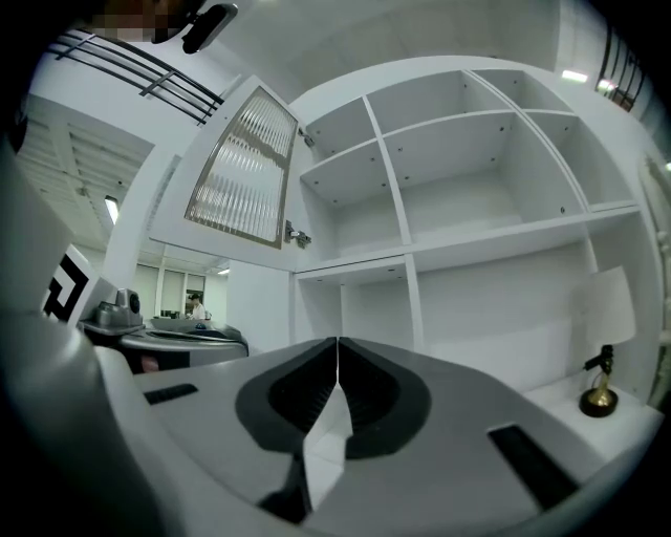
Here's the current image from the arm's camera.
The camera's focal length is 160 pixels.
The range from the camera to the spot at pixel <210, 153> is 23 cm.
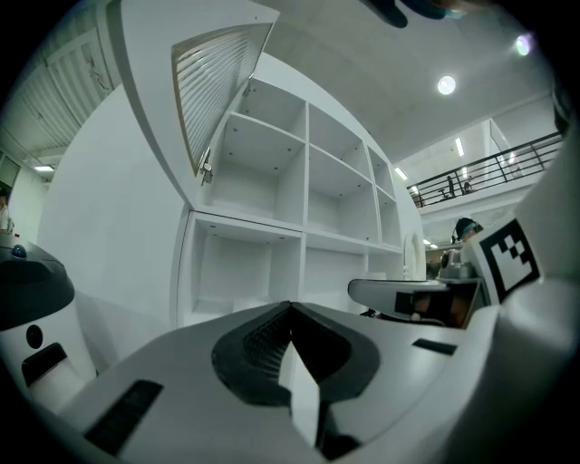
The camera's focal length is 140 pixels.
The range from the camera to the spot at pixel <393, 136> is 306 cm.
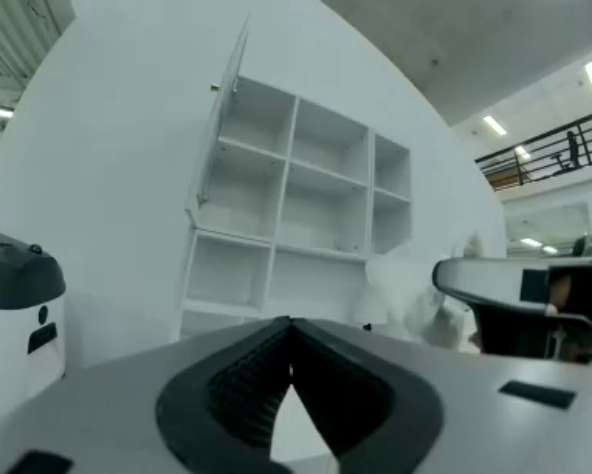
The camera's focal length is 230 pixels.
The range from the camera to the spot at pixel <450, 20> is 268 cm.
